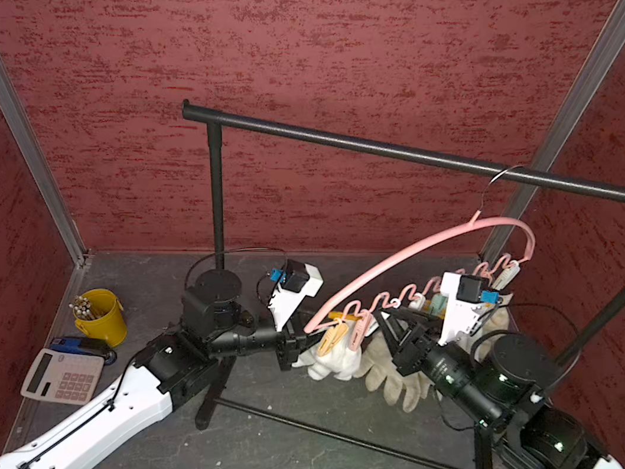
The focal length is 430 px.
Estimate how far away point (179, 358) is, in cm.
52.1
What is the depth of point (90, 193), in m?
1.109
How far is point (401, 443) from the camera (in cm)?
89.2
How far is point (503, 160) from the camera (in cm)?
102.8
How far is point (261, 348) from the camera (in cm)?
57.4
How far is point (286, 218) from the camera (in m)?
1.162
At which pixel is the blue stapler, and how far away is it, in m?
(95, 348), 0.975 m
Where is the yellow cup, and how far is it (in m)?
(100, 315), 0.946 m
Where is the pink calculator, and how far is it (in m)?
(70, 372), 0.963 m
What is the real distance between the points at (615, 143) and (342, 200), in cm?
55.6
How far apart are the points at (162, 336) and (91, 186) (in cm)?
70.2
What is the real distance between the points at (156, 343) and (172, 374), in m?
0.052
